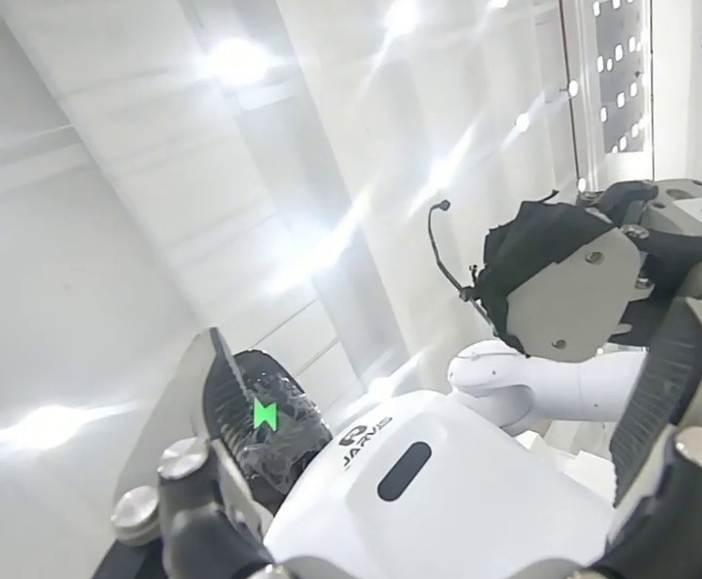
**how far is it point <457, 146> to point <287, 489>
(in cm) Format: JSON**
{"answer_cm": 581.5}

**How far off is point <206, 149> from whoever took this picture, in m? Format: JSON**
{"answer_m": 4.668}

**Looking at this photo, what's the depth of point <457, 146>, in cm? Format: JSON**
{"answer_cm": 574.7}

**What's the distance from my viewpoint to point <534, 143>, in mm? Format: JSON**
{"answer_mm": 6196}

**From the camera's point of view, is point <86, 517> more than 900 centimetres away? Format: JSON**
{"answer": false}

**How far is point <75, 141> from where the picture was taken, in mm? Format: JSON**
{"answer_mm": 4298}

